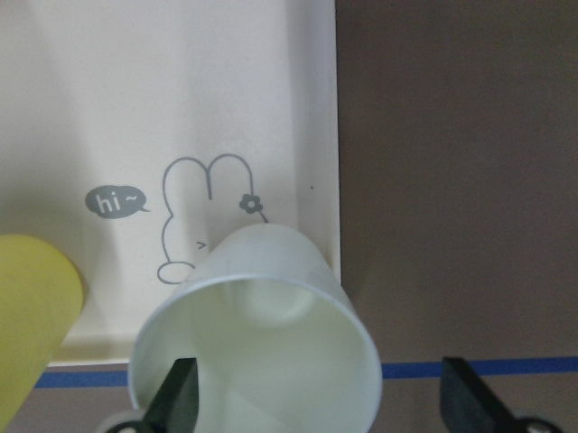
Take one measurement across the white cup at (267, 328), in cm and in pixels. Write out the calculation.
Physical size ≈ 6.7 cm
Edge pixels: (142, 328), (364, 328)
Size in the image = 364 - 142 = 222 px
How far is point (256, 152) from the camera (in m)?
0.191
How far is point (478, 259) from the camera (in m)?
0.210
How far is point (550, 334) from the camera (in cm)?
22.2
